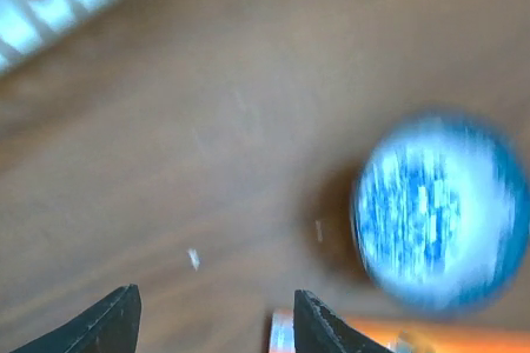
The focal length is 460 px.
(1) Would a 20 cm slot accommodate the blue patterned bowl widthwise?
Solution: yes
